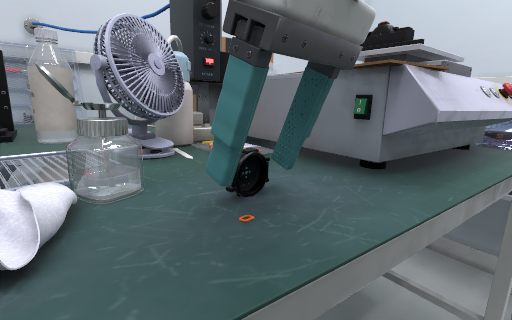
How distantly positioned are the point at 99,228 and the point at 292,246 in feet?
0.434

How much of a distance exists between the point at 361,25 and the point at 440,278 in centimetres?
159.7

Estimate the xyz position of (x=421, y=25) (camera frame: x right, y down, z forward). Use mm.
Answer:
(944, -767, 1581)

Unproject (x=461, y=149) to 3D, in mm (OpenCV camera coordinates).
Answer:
(437, -22, 589)

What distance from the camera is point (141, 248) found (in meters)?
0.168

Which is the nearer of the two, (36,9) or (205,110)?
(205,110)

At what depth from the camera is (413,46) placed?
418 millimetres

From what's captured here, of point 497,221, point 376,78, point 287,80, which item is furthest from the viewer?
point 497,221

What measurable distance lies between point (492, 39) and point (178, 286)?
71.12 inches

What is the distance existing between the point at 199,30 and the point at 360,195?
1.442 feet

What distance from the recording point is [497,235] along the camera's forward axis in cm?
140.3

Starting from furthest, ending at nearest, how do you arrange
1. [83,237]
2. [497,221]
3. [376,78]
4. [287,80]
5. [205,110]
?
[497,221] > [205,110] > [287,80] > [376,78] > [83,237]

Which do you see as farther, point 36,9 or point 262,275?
point 36,9

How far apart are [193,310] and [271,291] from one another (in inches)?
1.46

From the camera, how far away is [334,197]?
0.268 m

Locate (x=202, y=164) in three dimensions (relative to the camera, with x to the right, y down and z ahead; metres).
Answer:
(-0.075, 0.006, 0.387)

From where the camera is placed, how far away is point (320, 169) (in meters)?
0.378

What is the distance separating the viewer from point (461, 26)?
1.433 metres

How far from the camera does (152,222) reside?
203 mm

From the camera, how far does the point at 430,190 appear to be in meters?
0.299

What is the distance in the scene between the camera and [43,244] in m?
0.169

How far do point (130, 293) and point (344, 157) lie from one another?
40.1 cm

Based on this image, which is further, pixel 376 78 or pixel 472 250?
pixel 472 250
